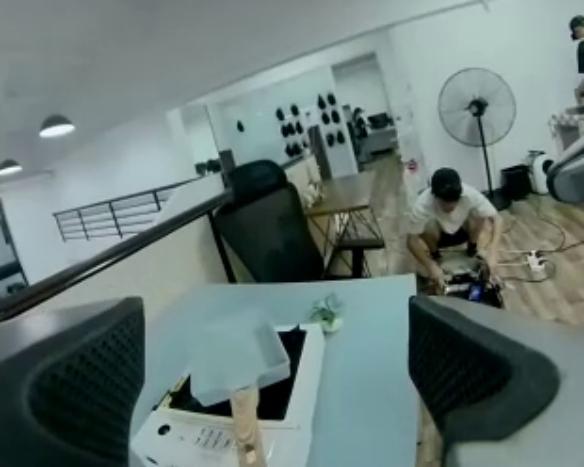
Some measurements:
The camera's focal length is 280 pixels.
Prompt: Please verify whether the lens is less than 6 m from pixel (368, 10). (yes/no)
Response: yes

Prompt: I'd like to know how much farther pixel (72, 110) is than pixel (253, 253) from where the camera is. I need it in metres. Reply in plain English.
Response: Depth difference is 3.03 m.

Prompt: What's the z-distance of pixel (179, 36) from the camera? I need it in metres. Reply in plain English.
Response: It's 3.18 m away.

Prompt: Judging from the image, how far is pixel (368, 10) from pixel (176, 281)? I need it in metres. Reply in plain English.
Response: About 3.21 m, straight-line.

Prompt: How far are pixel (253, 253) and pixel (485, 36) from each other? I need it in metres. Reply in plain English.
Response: About 3.22 m apart.

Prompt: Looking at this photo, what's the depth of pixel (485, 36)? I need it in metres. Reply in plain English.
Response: Estimated at 2.22 m.

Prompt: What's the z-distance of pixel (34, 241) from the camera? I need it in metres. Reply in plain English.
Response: Pixel (34, 241) sits about 5.90 m away.

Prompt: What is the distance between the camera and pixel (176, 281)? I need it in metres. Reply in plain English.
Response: The camera is 1.09 m from pixel (176, 281).

